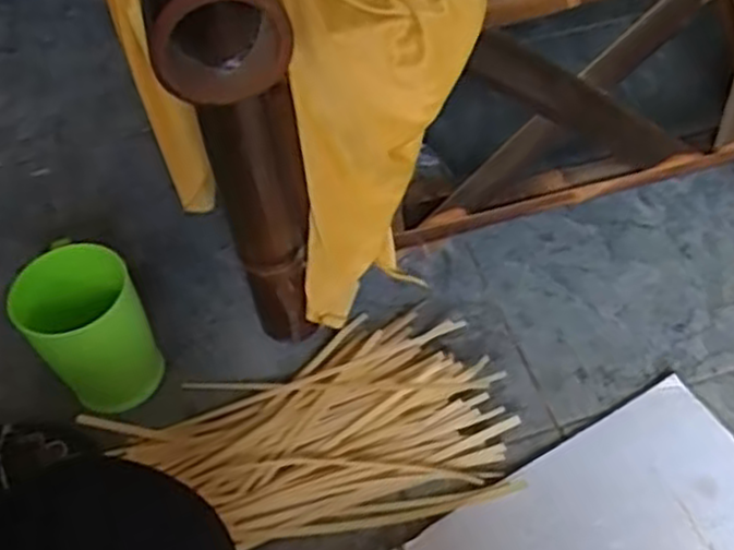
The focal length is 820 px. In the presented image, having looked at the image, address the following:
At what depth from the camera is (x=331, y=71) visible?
0.53 m

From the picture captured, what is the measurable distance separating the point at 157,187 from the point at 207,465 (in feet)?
1.09

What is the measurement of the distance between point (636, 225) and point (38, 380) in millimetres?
582

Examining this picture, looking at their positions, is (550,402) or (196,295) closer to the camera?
(550,402)

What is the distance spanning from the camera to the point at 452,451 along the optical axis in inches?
26.26

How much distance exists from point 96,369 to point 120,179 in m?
0.26

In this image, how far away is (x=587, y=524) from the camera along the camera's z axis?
0.62 meters

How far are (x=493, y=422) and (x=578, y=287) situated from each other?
0.573 feet

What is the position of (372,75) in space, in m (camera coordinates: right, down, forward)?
(0.004, -0.132, 0.537)

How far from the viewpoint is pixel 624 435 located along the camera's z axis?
25.76 inches

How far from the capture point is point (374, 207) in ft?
2.01

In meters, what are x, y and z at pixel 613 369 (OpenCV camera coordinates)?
(0.215, 0.082, 0.707)

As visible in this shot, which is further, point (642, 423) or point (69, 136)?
point (69, 136)

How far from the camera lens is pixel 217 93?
495 millimetres

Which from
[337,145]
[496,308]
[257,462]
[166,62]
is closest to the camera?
[166,62]

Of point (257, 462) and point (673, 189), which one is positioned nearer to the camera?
point (257, 462)

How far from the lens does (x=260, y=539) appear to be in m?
0.64

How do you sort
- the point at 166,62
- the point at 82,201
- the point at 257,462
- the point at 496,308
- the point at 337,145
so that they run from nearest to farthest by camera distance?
1. the point at 166,62
2. the point at 337,145
3. the point at 257,462
4. the point at 496,308
5. the point at 82,201

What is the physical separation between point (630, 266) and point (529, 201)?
0.15m

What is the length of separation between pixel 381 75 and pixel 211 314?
34.3cm

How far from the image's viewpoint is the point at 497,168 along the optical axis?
0.67 meters

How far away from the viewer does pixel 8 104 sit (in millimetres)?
1013

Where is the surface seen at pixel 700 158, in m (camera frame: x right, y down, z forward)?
(0.298, -0.104, 0.711)
